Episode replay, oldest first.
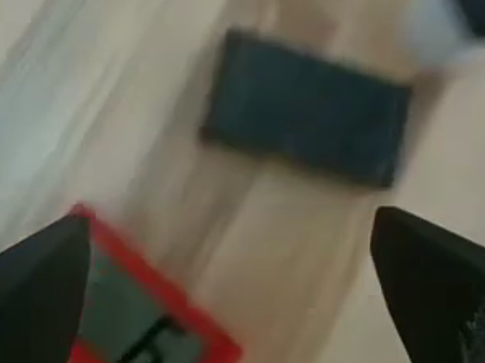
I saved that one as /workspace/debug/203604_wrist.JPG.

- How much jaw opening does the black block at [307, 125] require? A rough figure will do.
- 3 centimeters.
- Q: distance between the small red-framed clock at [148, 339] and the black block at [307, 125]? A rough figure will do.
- 8 centimeters.
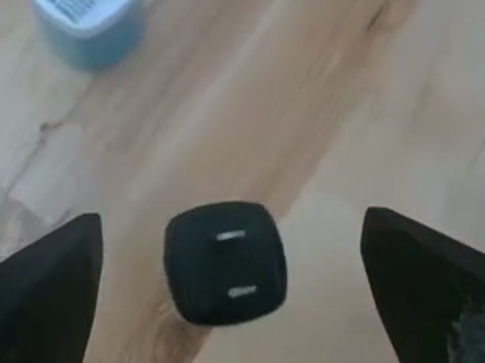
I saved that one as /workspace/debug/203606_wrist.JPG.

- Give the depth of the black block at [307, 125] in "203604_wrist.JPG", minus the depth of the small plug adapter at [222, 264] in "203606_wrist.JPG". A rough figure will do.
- 3 centimeters.
